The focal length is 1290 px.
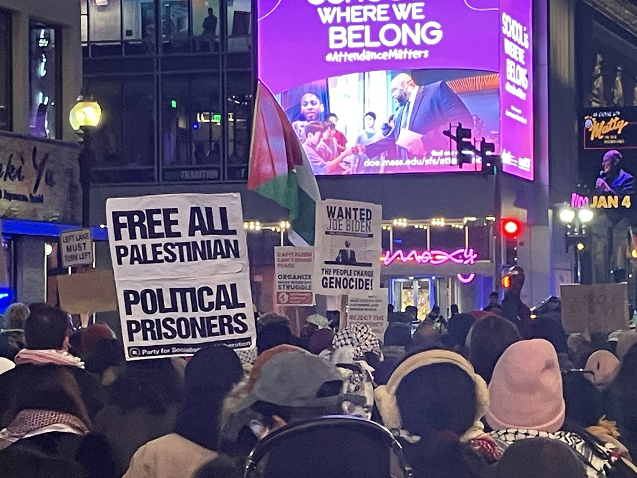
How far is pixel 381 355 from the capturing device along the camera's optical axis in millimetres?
11625

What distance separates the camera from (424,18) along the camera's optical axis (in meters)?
42.2

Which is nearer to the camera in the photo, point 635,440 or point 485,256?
point 635,440

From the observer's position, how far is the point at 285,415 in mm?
5668

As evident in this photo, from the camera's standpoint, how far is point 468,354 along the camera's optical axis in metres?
7.83

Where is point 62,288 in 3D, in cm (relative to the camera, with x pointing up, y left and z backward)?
(-45, 237, -1196)

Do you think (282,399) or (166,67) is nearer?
(282,399)

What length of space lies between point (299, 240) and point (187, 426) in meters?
8.49

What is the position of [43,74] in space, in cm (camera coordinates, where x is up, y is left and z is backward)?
(282, 471, -2209)

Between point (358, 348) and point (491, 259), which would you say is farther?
point (491, 259)

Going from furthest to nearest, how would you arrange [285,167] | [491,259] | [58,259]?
[491,259], [58,259], [285,167]

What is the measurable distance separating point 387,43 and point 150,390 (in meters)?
36.5

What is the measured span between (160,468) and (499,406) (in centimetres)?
179

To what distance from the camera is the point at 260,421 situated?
5711 millimetres

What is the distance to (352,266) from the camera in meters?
12.4

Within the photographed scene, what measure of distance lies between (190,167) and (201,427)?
37.6 metres

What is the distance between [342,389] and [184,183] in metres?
37.4

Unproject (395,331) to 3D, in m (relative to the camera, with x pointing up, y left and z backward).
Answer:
(-0.96, -0.80, -13.44)

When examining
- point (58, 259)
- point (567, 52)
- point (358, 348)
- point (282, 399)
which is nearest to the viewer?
point (282, 399)

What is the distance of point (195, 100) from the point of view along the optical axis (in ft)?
142

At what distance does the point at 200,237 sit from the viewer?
740cm

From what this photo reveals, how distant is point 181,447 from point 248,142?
120 feet

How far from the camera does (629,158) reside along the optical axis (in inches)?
1403
